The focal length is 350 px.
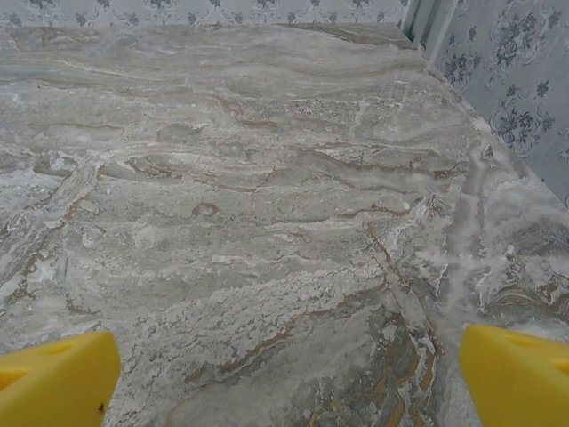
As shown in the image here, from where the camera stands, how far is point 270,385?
0.146 meters

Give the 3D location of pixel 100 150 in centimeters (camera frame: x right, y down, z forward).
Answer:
(-12.4, -4.2, 23.2)

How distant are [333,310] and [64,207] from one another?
0.533 ft

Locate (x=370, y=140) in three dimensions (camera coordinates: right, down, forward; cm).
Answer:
(6.3, -5.5, 25.9)

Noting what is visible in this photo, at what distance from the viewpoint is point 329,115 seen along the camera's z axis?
10.86 inches

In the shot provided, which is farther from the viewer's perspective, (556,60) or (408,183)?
(556,60)

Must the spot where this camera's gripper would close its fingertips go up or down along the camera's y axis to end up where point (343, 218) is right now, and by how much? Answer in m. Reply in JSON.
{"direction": "up", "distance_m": 0.033}

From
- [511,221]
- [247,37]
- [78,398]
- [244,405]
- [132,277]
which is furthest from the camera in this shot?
[247,37]

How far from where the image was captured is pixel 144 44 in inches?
13.09

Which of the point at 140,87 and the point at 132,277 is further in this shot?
the point at 140,87

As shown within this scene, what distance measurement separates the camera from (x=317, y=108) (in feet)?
0.923

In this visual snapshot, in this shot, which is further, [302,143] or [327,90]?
[327,90]

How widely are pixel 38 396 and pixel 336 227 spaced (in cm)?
16.0

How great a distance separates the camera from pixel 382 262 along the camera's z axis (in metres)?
0.189

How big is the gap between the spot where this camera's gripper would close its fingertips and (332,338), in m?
0.074

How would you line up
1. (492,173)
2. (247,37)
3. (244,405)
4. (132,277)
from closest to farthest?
(244,405)
(132,277)
(492,173)
(247,37)

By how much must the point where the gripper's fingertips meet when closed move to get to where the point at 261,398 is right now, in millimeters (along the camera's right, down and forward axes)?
(-11, 41, 49)

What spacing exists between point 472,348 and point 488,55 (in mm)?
377

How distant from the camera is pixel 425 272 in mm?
187

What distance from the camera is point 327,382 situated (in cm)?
14.8

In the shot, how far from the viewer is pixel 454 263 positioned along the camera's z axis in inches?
7.56

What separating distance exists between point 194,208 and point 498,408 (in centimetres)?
17.0

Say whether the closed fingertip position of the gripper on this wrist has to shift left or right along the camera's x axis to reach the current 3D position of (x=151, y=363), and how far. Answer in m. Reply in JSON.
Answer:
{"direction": "left", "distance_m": 0.059}

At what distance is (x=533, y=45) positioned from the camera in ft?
1.022

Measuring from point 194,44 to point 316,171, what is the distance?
0.678 ft

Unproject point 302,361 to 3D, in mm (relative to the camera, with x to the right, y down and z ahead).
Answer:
(8, 65, 153)

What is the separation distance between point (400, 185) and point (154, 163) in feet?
0.535
